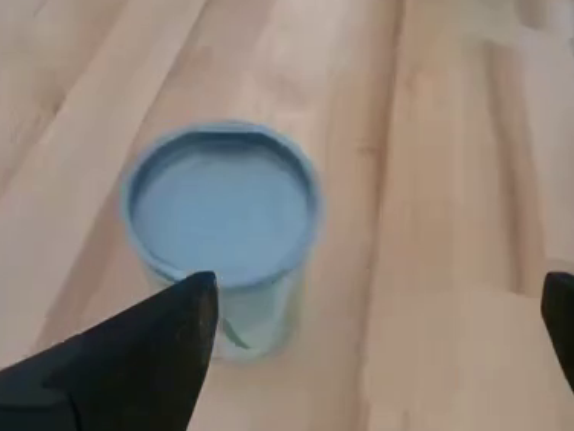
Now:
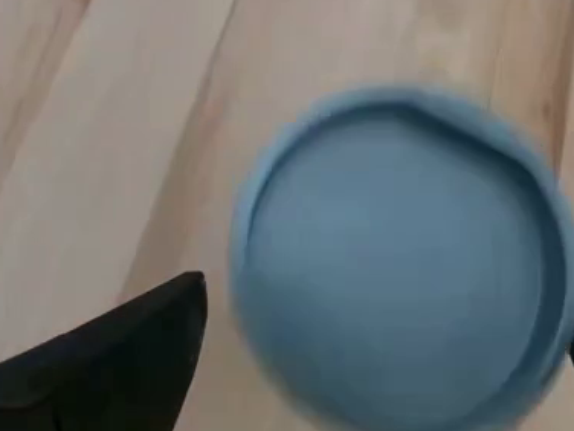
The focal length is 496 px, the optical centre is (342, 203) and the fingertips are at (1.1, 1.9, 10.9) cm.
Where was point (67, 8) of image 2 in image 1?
[42, 114]
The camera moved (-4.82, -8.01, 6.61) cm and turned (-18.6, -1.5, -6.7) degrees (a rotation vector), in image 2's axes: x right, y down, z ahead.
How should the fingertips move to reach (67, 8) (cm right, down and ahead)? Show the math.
Same point in image 1: (42, 114)
Lens distortion: small
With the camera's turn undone = (42, 114) rotated by (18.6, 1.5, 6.7) degrees = (45, -106)
Shift in y = -106 - 8 = -114 px
Pixels from centre = -106 - 203 = -309 px
Depth = (focal length · move down - pixels from centre · move ahead) / shift = (496 · (-8.01) - (-309) · 6.61) / (-114) = (-3972.96 - (-2042.49)) / (-114) = -1930.47 / (-114) = 16.9 cm
Right of the camera = (x - centre x) · depth / focal length = (67 - 342) · 16.9 / 496 = -9.4 cm
Down from the camera = (y - centre y) · depth / focal length = (8 - 203) · 16.9 / 496 = -6.6 cm
Offset = (right, down, depth) - fingertips = (-9.4, -6.6, 16.9) - (1.1, 1.9, 10.9) = (-10.5, -8.5, 6.0) cm
Would the fingertips close on that exact spot? no
